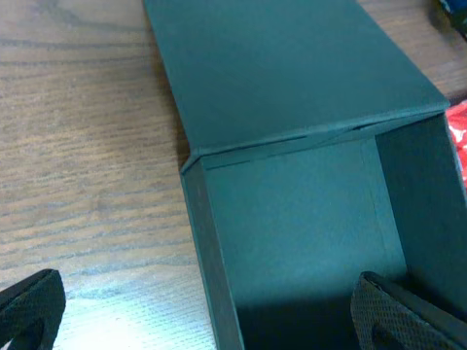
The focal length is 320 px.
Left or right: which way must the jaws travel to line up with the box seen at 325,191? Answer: Right, no doubt.
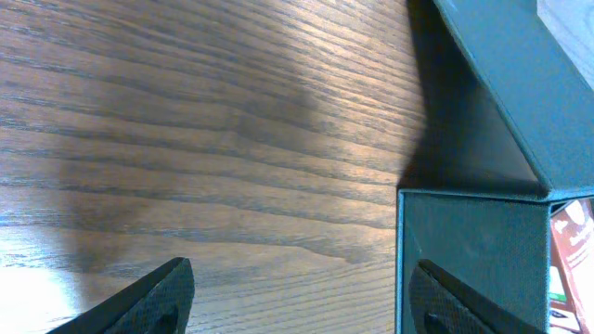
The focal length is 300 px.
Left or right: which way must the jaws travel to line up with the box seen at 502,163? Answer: Right, no doubt.
